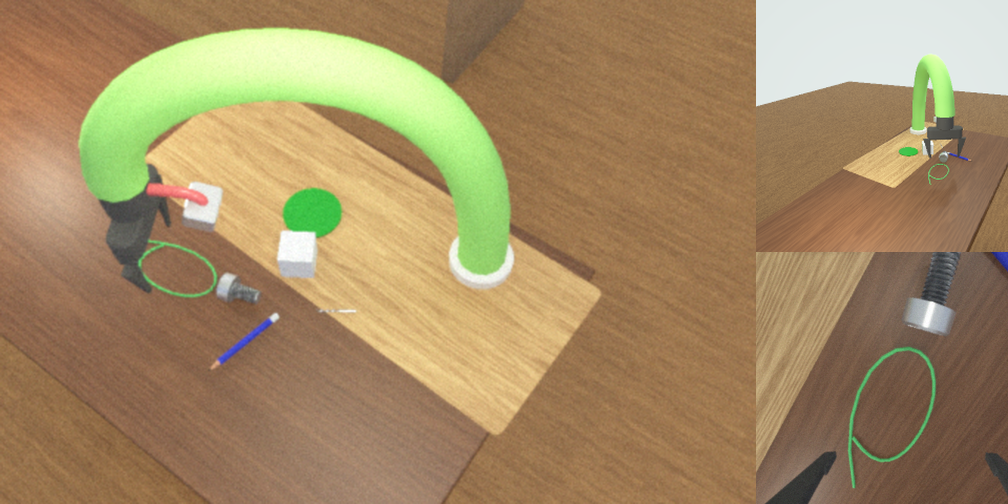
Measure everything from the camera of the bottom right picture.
Relative to the camera, the spot at (950, 484) sits at a depth of 0.202 m.
From the viewpoint of this photo, the bolt located at (935, 293) is 0.136 m away.
The segment joining the bolt located at (935, 293) and the spot at (958, 324) has a length of 0.041 m.
The depth at the spot at (991, 437) is 0.183 m.
Seen from the camera, the spot at (868, 343) lies at a depth of 0.177 m.
The camera is separated from the spot at (958, 324) by 0.163 m.
The camera is separated from the spot at (996, 435) by 0.182 m.
